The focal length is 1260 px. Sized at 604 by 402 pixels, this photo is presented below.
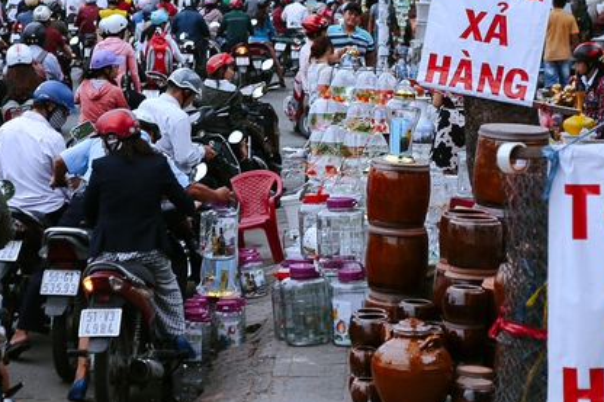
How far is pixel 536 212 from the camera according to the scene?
4882 millimetres

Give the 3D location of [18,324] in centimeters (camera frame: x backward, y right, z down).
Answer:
(-860, -192, 83)

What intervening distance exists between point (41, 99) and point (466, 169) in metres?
3.41

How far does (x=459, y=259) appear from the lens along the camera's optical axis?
7213 mm

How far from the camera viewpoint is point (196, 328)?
8.57 meters

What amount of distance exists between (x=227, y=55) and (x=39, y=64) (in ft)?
8.59

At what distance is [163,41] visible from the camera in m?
17.2

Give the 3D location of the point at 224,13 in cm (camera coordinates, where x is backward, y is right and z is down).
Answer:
(-2654, -164, -395)

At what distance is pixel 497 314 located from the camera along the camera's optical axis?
6839 mm

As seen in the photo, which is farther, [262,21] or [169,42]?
[262,21]

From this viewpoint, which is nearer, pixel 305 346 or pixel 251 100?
pixel 305 346

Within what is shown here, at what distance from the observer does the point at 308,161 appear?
12.2 meters

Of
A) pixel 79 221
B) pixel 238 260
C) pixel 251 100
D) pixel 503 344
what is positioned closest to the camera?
pixel 503 344

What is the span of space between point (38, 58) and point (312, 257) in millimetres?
6399

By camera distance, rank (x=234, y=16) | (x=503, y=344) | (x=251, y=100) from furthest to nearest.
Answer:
(x=234, y=16) → (x=251, y=100) → (x=503, y=344)

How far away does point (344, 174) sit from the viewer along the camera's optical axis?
444 inches

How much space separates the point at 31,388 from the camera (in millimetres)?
8109

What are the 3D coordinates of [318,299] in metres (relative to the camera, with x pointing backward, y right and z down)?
(-8.56, 0.11, 0.67)

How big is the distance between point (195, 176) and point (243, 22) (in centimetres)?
1453

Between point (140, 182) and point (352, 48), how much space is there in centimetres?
1025

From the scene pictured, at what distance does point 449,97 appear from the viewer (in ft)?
36.9

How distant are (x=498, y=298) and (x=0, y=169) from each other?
150 inches

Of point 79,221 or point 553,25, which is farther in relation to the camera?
point 553,25
